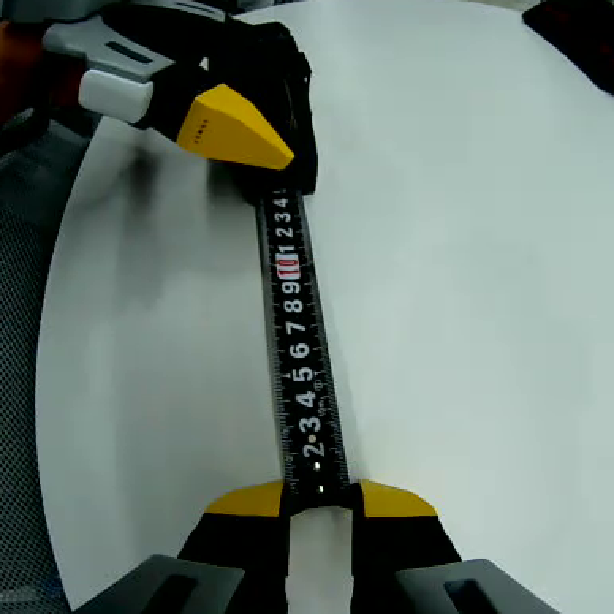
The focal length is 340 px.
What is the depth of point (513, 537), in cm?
10.6
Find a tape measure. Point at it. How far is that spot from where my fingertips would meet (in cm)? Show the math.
Where the fingertips would meet: at (330, 468), depth ≈ 12.5 cm
Tape measure: at (315, 478), depth ≈ 10.5 cm
Forward = object depth − fingertip depth = 10.5 − 12.5 = -2.0 cm
Right of the fingertips ≈ -0.6 cm
Down from the fingertips ≈ -0.6 cm
Distance = √(forward² + right² + down²) = √((-2.0)² + (-0.6)² + (-0.6)²) = 2.2 cm
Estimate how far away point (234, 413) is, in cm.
13.7
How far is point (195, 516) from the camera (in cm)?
12.1
